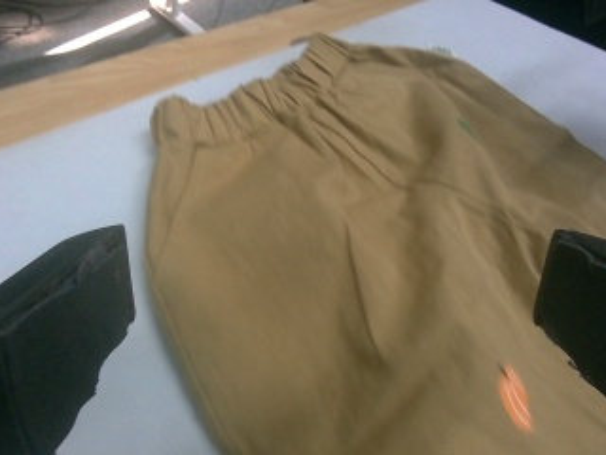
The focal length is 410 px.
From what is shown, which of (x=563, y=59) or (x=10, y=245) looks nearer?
(x=10, y=245)

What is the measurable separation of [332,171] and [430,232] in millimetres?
68

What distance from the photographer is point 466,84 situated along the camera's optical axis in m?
0.349

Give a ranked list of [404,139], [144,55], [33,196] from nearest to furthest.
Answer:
[33,196] → [404,139] → [144,55]

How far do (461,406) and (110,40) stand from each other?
1.771m

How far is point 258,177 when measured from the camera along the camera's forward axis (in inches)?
9.63

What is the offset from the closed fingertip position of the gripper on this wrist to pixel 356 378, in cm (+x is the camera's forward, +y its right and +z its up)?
(5.7, 1.5, -5.5)

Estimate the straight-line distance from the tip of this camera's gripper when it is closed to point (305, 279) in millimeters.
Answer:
88

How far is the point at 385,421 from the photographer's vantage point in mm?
153

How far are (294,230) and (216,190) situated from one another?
56 millimetres

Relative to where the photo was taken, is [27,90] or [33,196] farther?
[27,90]

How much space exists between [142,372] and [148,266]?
0.051 m

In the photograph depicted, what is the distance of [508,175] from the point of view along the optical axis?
0.276 m

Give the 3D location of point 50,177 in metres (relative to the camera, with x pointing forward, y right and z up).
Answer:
(0.242, -0.151, 0.030)

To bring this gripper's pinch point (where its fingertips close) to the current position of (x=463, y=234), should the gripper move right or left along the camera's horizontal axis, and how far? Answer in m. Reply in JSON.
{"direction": "right", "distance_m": 0.076}

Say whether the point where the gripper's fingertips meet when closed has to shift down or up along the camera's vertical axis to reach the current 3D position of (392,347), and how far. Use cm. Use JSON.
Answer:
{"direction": "down", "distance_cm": 4.2}

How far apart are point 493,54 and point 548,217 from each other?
24.2cm

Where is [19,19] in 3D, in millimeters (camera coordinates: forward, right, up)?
(1548, -1089, 797)

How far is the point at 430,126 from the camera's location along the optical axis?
29.6 centimetres

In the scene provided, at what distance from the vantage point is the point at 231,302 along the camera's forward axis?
0.636 ft

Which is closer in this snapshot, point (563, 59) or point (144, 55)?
point (144, 55)

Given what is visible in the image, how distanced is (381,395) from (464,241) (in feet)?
0.310

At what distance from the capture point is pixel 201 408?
16.8cm

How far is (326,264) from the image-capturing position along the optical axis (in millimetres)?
201

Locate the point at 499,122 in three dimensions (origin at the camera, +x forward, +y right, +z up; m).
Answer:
(0.325, 0.154, 0.083)

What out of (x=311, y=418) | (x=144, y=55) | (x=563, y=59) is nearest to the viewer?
(x=311, y=418)

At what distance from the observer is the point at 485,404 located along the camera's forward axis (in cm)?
15.5
